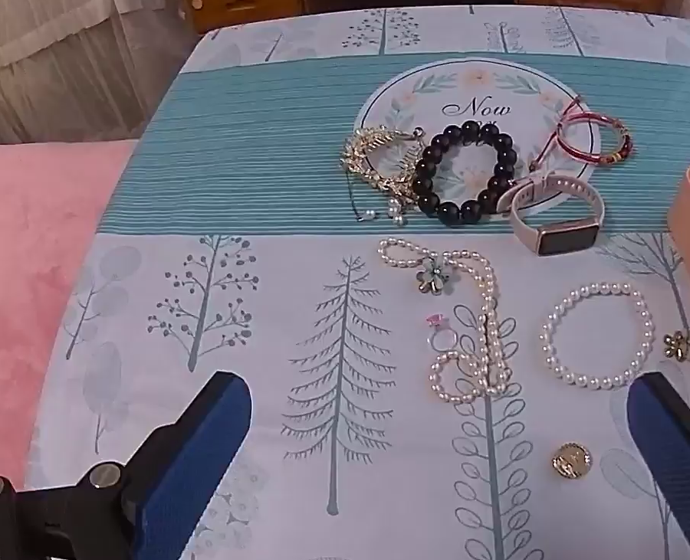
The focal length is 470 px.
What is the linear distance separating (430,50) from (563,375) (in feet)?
1.166

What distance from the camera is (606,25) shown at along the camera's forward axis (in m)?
0.426

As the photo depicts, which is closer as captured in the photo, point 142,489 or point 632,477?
point 142,489

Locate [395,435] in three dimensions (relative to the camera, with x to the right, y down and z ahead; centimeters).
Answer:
(2.6, 8.7, 25.1)

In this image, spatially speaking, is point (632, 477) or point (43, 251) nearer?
point (632, 477)

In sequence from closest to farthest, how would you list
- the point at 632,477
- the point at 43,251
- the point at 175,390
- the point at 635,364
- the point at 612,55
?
the point at 632,477, the point at 635,364, the point at 175,390, the point at 612,55, the point at 43,251

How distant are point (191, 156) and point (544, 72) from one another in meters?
0.347

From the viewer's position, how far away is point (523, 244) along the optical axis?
0.975 ft

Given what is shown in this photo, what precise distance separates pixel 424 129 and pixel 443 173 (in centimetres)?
5.3

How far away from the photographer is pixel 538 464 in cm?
22.4

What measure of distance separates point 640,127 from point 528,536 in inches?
13.38

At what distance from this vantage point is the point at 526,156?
0.339 metres

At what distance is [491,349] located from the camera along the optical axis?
26.5 centimetres

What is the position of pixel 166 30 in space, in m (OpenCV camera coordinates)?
(-0.533, -0.668, 1.120)

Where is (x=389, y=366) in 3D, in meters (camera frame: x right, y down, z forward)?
(0.025, 0.051, 0.273)

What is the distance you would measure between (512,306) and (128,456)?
0.268m

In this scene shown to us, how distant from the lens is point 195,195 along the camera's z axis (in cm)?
38.3

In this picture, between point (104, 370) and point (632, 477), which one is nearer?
point (632, 477)

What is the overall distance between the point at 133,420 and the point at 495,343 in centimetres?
24.0

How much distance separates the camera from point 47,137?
1425mm

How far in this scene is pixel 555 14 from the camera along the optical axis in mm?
452

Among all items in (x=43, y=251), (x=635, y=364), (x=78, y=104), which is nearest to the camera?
(x=635, y=364)

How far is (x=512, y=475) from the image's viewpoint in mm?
225
